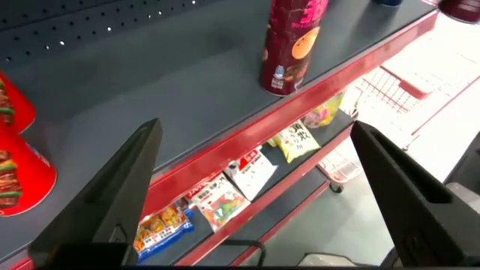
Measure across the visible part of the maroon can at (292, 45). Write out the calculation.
Physical size ≈ 6.2 cm
Edges: (265, 40), (311, 49)
Apparent size = √((311 - 265)² + (49 - 40)²) = 47 px
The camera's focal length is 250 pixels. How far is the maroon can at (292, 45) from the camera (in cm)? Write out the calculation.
Depth = focal length × physical size / apparent size = 250 × 6.2 / 47 = 33.0 cm
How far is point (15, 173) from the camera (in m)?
0.220
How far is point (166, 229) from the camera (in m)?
0.609
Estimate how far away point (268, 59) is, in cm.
33.9
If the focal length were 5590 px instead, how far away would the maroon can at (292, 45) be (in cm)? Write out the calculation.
Depth = focal length × physical size / apparent size = 5590 × 6.2 / 47 = 737.4 cm
